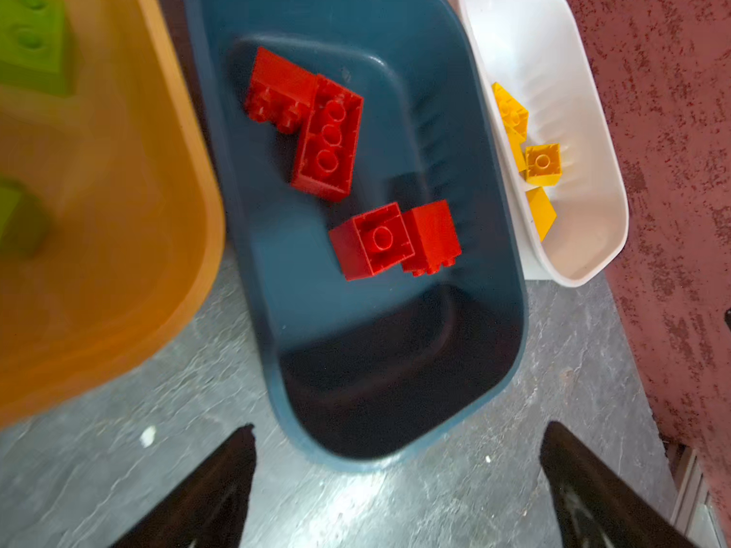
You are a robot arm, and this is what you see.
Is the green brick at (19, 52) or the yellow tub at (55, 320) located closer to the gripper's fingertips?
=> the yellow tub
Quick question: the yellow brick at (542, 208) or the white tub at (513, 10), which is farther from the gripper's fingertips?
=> the white tub
